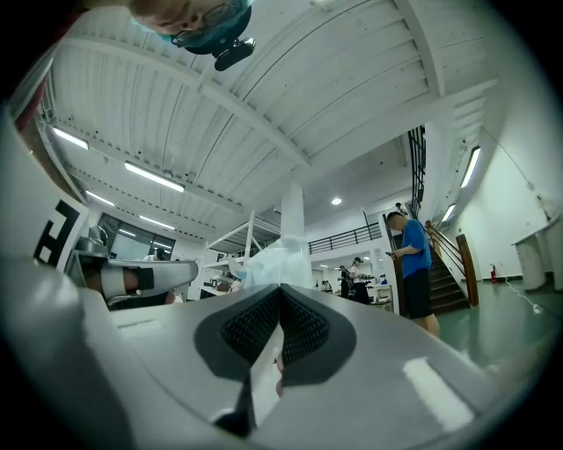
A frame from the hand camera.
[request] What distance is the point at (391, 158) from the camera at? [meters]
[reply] Approx. 4.205 meters.
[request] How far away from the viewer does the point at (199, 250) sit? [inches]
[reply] Approx. 195.6 inches.
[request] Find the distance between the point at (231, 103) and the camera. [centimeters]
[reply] Approx. 104.2 centimeters.
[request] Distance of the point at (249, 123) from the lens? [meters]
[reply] Approx. 1.257 meters.
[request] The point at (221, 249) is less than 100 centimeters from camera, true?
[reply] No.
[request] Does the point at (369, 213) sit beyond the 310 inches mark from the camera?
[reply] No.
